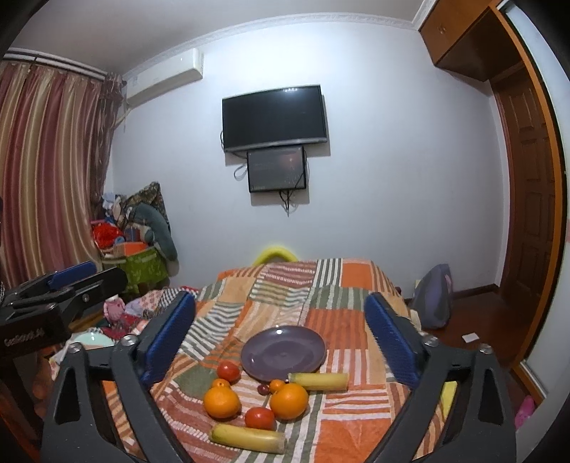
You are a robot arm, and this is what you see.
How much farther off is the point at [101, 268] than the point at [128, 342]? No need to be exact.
1.3 meters

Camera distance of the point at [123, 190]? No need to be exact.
1.8 meters

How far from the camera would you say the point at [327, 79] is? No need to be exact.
1.3 meters

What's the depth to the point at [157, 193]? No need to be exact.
1.6 meters

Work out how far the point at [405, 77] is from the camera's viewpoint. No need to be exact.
1.2 meters

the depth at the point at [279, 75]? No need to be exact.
1.3 meters

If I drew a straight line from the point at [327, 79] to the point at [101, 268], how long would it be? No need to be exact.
2.3 meters

